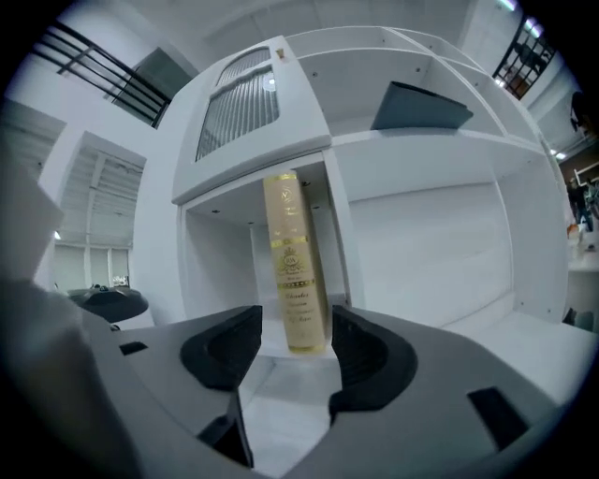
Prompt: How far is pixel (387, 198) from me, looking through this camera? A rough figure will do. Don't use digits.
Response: Three hundred fifty-four millimetres.

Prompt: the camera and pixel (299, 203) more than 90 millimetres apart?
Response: Yep.

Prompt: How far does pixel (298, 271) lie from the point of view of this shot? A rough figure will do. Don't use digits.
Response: One hundred fifty millimetres.

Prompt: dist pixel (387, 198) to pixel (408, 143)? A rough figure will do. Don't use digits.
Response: Two hundred twenty-eight millimetres.

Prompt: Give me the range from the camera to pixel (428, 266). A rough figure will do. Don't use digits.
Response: Three hundred five millimetres.

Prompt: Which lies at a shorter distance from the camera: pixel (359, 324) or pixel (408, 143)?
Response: Pixel (359, 324).

